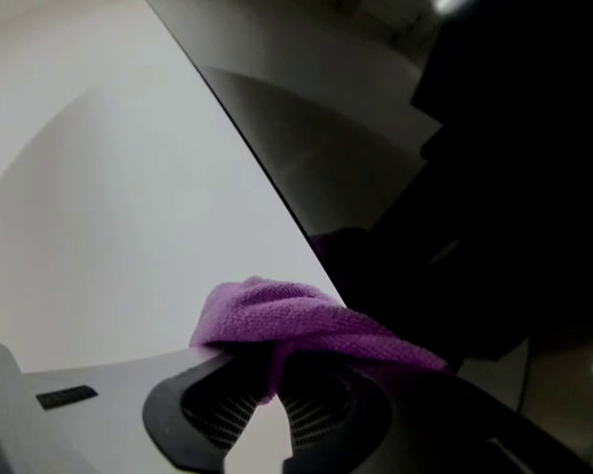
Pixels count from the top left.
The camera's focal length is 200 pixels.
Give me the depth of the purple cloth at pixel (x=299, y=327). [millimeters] 80 millimeters from the camera.
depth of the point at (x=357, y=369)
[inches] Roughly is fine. 3 inches.
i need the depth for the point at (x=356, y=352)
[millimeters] It's roughly 78 millimeters from the lens.
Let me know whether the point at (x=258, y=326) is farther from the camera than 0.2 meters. no
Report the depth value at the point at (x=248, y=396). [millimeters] It's about 81 millimeters away.
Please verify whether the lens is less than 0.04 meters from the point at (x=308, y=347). no
